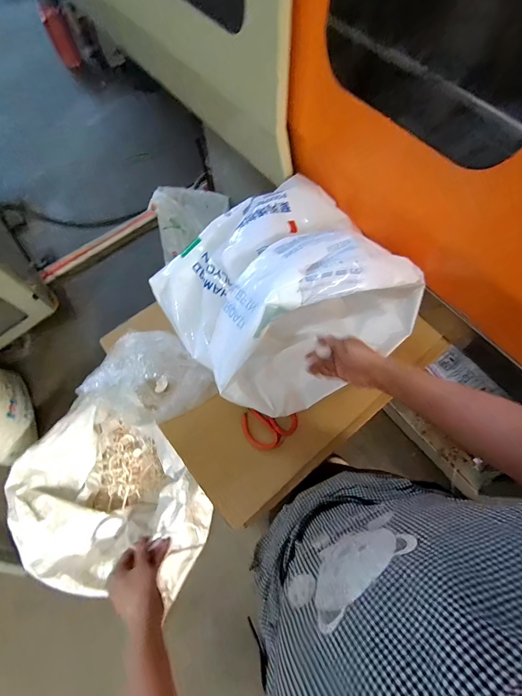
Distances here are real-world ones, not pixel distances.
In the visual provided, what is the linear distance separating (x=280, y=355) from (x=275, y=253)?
0.662 feet

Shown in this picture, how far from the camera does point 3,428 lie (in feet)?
3.637

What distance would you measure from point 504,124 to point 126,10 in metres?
0.862

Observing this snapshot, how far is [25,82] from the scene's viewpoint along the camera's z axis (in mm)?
1882

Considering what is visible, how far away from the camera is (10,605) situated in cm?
127.5

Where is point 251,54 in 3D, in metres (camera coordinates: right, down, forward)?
(-0.015, -0.480, 0.522)

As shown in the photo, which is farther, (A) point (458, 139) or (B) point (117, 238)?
(B) point (117, 238)

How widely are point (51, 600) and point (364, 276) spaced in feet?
6.024

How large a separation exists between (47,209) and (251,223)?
168.7 centimetres

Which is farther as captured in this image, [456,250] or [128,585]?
[456,250]

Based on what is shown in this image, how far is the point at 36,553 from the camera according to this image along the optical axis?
3.391 ft

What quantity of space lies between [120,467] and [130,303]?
0.734 m

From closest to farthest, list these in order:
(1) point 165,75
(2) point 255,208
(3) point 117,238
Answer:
(2) point 255,208 → (1) point 165,75 → (3) point 117,238

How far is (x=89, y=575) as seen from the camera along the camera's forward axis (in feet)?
3.472

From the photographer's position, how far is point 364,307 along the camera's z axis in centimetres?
65.9

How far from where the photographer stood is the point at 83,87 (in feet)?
6.640

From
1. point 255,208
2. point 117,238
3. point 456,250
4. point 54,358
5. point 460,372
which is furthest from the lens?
point 117,238

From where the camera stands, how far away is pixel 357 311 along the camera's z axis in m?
0.666

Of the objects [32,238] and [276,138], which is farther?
[32,238]

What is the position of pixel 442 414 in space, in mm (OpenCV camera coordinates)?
(238, 87, 418)

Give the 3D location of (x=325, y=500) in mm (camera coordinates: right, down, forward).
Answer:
(90, 213, 446)

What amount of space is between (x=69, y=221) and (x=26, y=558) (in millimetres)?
1586

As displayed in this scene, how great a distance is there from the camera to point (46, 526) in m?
1.043
